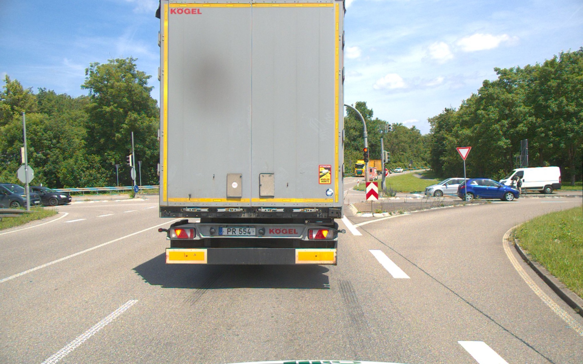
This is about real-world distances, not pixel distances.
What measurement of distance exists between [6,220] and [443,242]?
15.0m

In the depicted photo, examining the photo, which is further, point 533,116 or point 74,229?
point 533,116

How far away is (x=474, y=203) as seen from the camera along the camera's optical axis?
26.9m

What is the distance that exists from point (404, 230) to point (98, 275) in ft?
30.7

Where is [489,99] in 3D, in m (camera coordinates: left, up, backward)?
(-21.24, 8.29, -53.76)

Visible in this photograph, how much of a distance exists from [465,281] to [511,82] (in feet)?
164

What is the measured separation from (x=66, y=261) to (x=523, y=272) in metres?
8.23

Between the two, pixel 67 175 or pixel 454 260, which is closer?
pixel 454 260

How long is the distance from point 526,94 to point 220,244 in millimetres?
51948

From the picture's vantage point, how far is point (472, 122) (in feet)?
178

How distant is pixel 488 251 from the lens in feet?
34.1

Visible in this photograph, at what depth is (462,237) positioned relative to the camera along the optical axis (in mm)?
12810

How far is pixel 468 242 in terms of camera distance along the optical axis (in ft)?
39.1

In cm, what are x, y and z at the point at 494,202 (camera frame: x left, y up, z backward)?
(-1139, -129, -2813)

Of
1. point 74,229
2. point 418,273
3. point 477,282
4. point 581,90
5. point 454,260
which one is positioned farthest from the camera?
point 581,90

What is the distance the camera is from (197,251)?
6882 mm

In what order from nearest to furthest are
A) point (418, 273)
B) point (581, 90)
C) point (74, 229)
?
point (418, 273) < point (74, 229) < point (581, 90)

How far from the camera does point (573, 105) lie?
4699 centimetres

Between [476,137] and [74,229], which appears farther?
[476,137]

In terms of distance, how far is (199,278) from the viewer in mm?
7166

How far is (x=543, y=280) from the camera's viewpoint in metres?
7.43

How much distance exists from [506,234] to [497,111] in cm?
4077

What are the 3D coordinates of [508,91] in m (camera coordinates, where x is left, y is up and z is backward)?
(-22.51, 8.84, -52.09)
